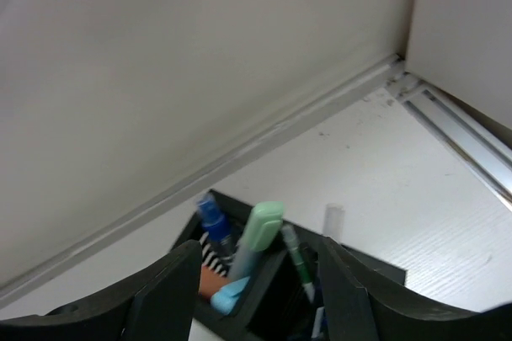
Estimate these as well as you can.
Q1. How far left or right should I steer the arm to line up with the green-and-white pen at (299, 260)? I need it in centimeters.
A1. Roughly 2.7 cm right.

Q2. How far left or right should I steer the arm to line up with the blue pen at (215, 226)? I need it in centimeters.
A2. Roughly 4.3 cm left.

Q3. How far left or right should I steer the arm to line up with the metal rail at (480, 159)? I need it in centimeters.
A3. Roughly 25.7 cm right.

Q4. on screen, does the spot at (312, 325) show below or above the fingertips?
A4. In the photo, the spot at (312, 325) is below the fingertips.

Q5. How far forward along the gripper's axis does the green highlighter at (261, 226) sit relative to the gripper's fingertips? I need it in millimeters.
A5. Around 59 mm forward.

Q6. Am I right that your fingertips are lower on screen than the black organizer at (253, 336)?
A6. No.

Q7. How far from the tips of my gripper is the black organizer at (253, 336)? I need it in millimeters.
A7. That's about 120 mm.

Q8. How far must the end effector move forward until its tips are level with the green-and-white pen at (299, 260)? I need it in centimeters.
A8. About 5.0 cm.

